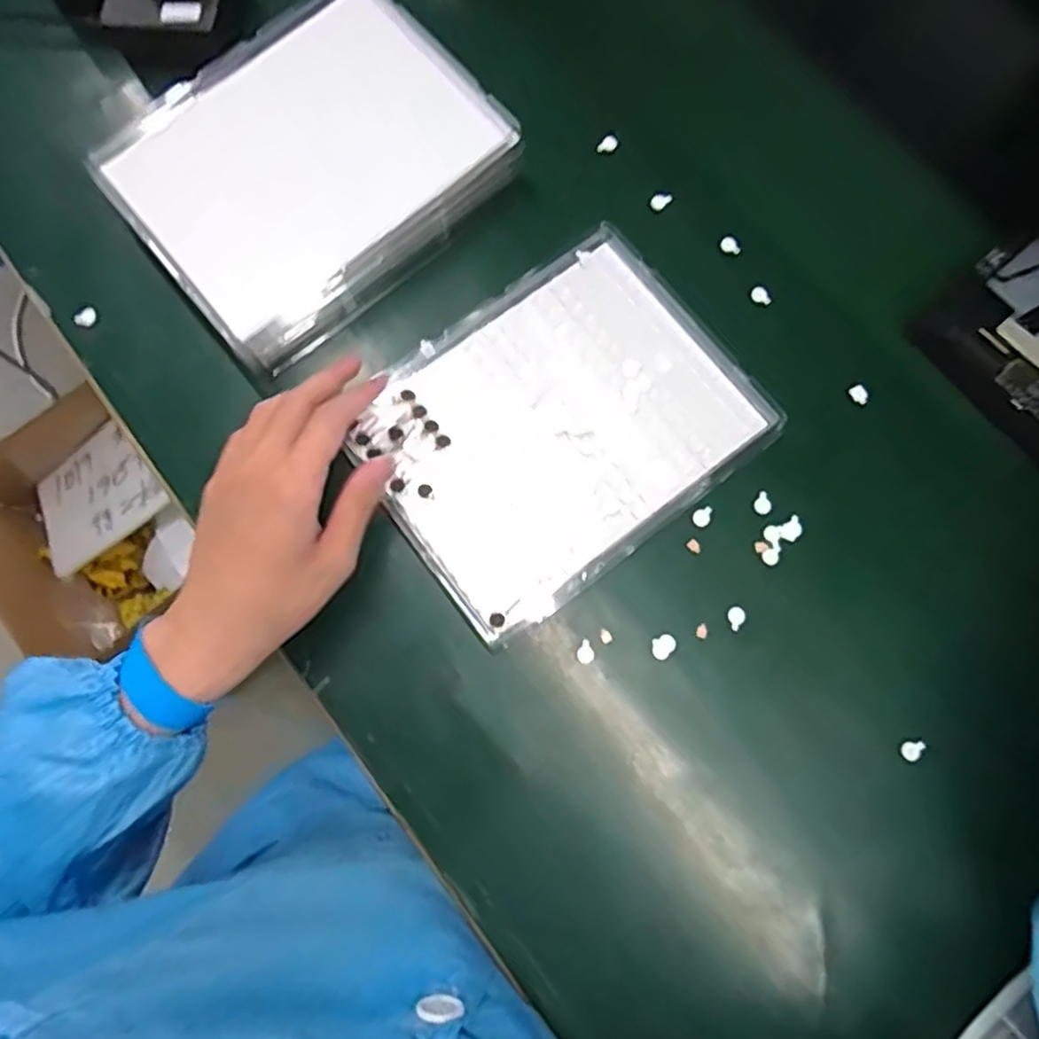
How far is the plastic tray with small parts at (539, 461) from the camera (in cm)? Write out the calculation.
Edges: (411, 547), (702, 326)
Physical span ≈ 21.4 cm
Apparent span = sqrt((702 - 411)^2 + (547 - 326)^2) = 365 px
Focal length ≈ 700 px
Depth = focal length * physical span / apparent span = 700 * 21.4 / 365 = 41.0 cm
